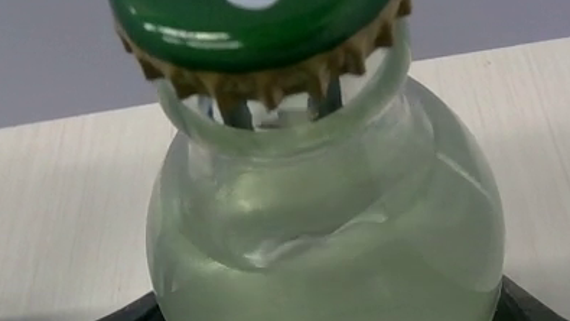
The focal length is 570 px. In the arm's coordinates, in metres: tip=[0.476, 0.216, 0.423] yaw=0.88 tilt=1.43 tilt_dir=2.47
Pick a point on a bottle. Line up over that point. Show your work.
Bottle: at (326, 226)
Spot straight below the gripper: (345, 278)
Gap right in the picture ≈ 0.009 m, ignoring height (the point only appears left of the landing spot because of the viewpoint)
Gap up in the picture ≈ -0.022 m, ignoring height (the point only appears above the landing spot because of the viewpoint)
Picture right, in the arm's axes = (cos(yaw), sin(yaw)) = (cos(0.88), sin(0.88)) = (0.637, 0.771)
Picture up, in the arm's axes = (-sin(yaw), cos(yaw)) = (-0.771, 0.637)
Move = gap right * picture right + gap up * picture up = 0.009 * (0.637, 0.771) + (-0.022) * (-0.771, 0.637) = (0.023, -0.007) m
Goal = tip + move = (0.476, 0.216) + (0.023, -0.007) = (0.499, 0.209) m
Length of the move = sqrt(0.023^2 + (-0.007)^2) = 0.024 m
Already lined up (within 0.02 m)? 0.024 >= 0.02, so no
